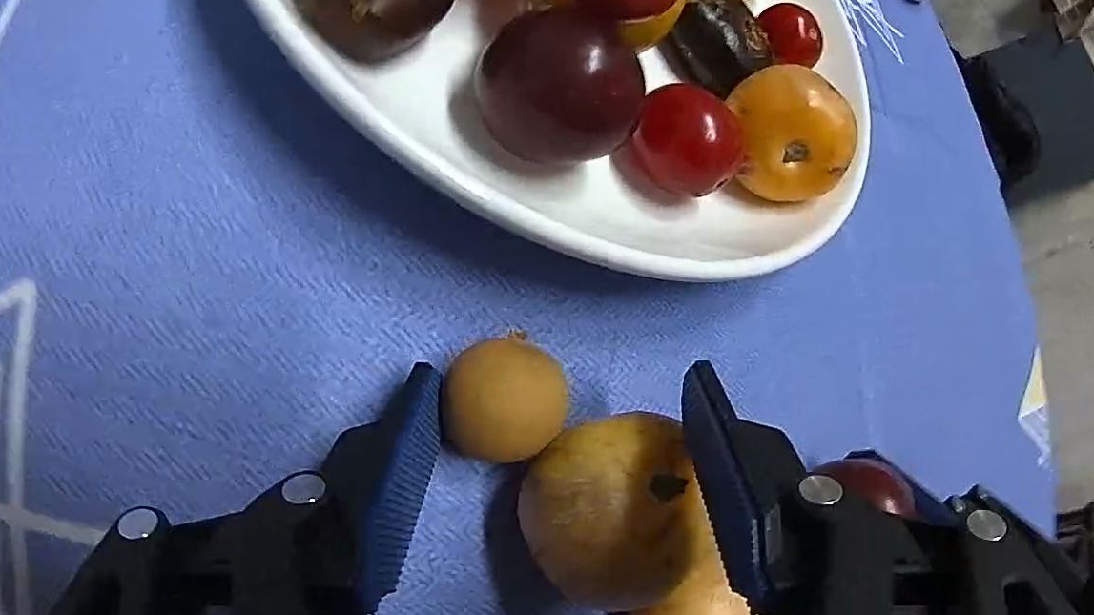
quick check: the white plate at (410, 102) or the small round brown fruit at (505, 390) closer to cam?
Closer: the small round brown fruit
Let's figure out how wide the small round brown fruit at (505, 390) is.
Just about 26 millimetres.
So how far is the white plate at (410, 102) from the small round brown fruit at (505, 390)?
71 millimetres
